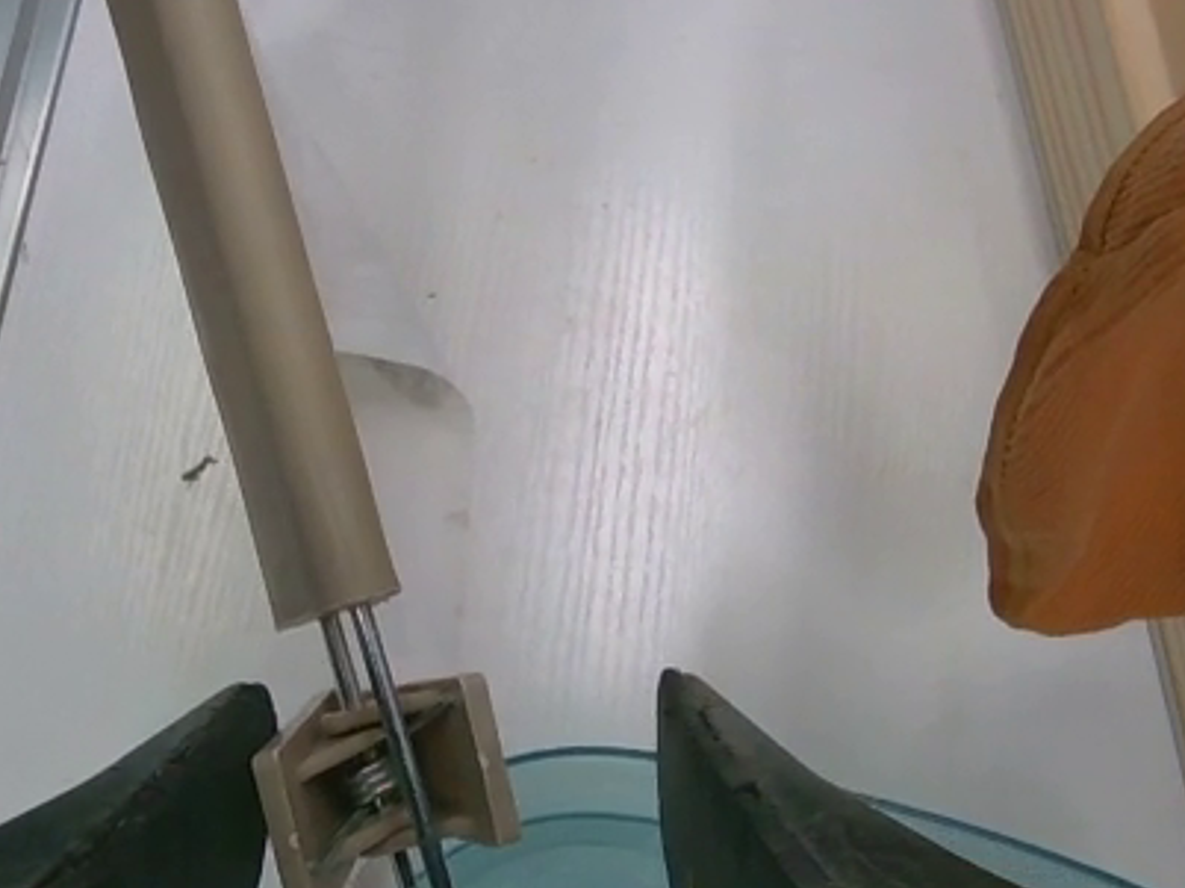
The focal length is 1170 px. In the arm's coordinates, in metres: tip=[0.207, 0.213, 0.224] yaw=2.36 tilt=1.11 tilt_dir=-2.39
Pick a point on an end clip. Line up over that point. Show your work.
End clip: at (390, 783)
Going straight down, the gripper lands at: (463, 705)
Offset right in the image ≈ -0.009 m
Offset up in the image ≈ -0.010 m
Image right, in the arm's axes = (cos(yaw), sin(yaw)) = (cos(2.36), sin(2.36)) = (-0.710, 0.704)
Image up, in the arm's axes = (-sin(yaw), cos(yaw)) = (-0.704, -0.710)
Move = offset right * image right + offset up * image up = -0.009 * (-0.710, 0.704) + (-0.010) * (-0.704, -0.710) = (0.013, 0.001) m
Target = tip + move = (0.207, 0.213) + (0.013, 0.001) = (0.220, 0.214) m
Distance to move = sqrt(0.013^2 + 0.001^2) = 0.013 m
Lined up to begin with (within 0.02 m)? 0.013 < 0.02, so yes
